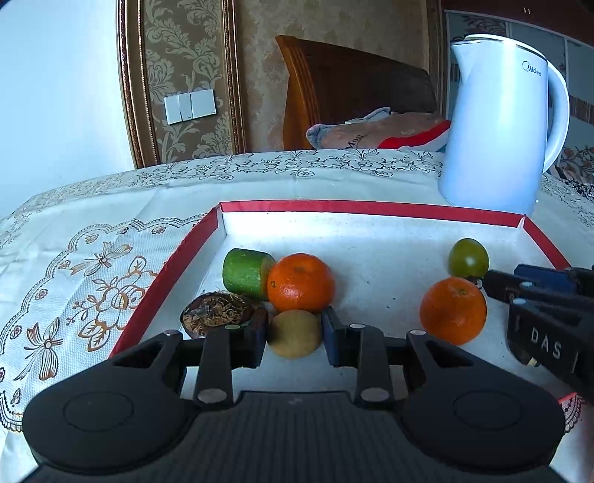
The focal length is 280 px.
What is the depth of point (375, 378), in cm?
6.7
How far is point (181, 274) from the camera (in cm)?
18.9
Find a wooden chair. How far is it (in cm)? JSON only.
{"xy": [352, 86], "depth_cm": 118.6}
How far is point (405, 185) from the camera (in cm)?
36.2
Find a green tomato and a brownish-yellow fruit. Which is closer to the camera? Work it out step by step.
Green tomato: pixel (469, 257), depth: about 17.8 cm
Brownish-yellow fruit: pixel (295, 333), depth: about 13.4 cm
Comparison: 13.4 < 17.8
Closer to the camera: brownish-yellow fruit
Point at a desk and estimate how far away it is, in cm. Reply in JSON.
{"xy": [92, 242], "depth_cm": 27.5}
